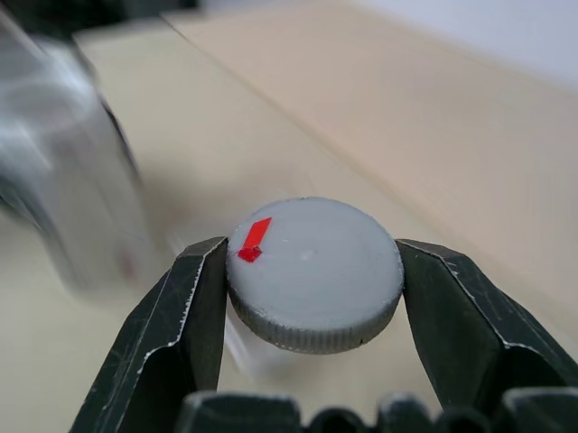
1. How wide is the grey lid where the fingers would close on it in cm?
4.4
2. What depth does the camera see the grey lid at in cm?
8.4
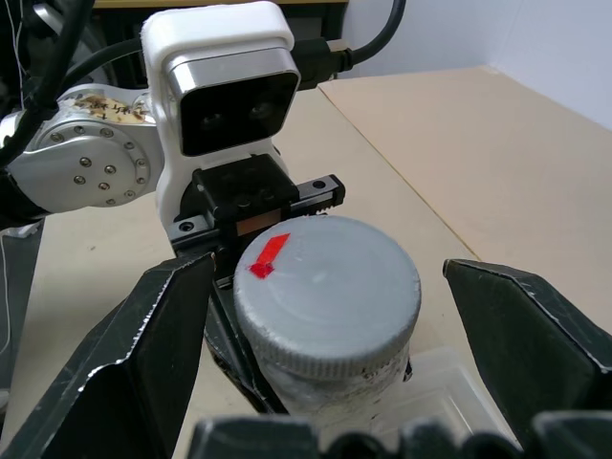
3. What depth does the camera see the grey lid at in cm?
8.6
